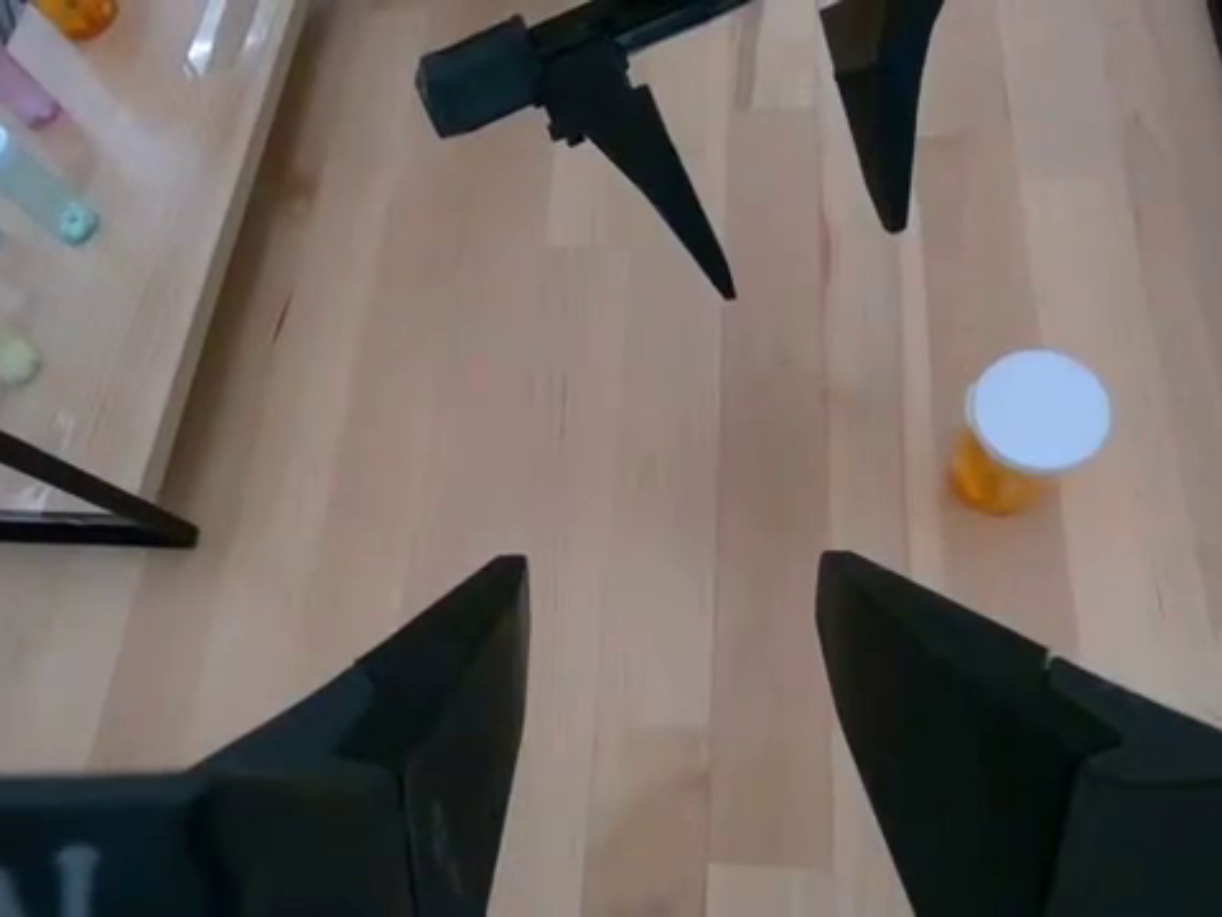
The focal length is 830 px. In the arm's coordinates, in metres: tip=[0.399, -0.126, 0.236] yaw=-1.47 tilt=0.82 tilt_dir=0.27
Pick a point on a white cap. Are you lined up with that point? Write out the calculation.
White cap: at (1037, 398)
Spot straight below the gripper: (747, 764)
Gap right in the image ≈ 0.111 m
Gap up in the image ≈ 0.113 m
Image right, in the arm's axes = (cos(yaw), sin(yaw)) = (cos(-1.47), sin(-1.47)) = (0.101, -0.995)
Image up, in the arm's axes = (-sin(yaw), cos(yaw)) = (0.995, 0.101)
Move = gap right × image right + gap up × image up = 0.111 × (0.101, -0.995) + 0.113 × (0.995, 0.101) = (0.124, -0.099) m
Target = tip + move = (0.399, -0.126) + (0.124, -0.099) = (0.523, -0.225) m
Distance to move = √(0.124² + (-0.099)²) = 0.159 m
Lined up (within 0.02 m)? 0.159 ≥ 0.02, so no
